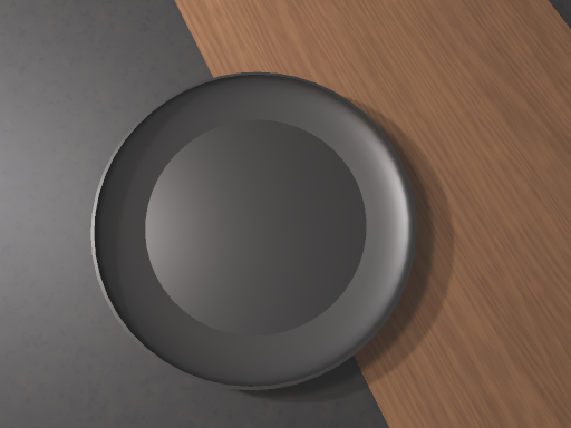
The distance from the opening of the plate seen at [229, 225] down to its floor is 1.5 centimeters.
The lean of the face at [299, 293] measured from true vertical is 90°.
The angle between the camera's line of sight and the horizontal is 76°.
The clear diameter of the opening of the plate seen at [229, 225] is 20.3 centimeters.
